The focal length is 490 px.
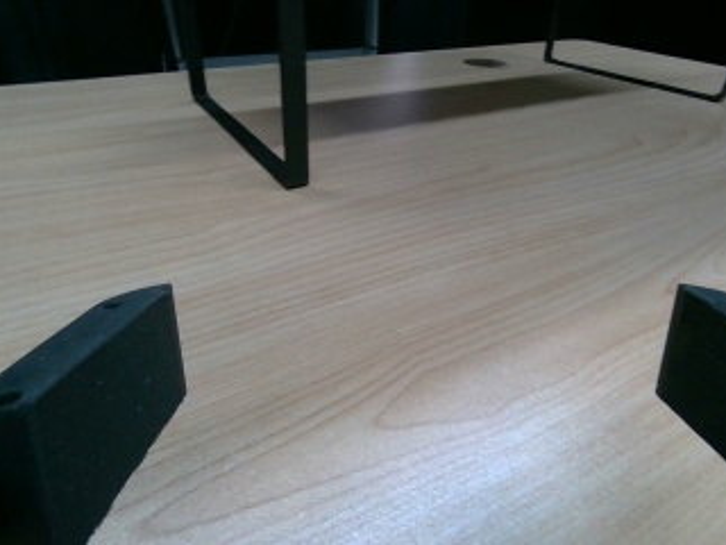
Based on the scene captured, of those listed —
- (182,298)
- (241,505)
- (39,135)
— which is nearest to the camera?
(241,505)

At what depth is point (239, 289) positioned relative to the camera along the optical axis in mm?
236

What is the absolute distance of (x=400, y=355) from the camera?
0.658 feet

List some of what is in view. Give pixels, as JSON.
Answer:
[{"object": "rack leg", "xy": [291, 103]}]

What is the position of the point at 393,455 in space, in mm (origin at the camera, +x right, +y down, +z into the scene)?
(10, 60, 161)

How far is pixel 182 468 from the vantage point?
15.5 cm

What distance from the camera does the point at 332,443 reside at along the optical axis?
16.4 cm

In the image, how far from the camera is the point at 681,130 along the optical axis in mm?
468

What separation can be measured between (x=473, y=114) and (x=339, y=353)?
0.365 m

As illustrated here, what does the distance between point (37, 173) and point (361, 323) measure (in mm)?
277

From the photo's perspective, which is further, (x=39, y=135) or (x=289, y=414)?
(x=39, y=135)

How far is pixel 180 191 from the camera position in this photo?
12.86 inches

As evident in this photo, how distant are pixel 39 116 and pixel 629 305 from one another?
0.507 metres

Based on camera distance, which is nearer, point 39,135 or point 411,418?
point 411,418

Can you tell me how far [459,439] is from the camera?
0.166 m

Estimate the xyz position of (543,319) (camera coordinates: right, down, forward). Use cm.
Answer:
(8.2, 2.1, 22.2)

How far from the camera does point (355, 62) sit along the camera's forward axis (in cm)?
68.8

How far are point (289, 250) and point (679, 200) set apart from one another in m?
0.268
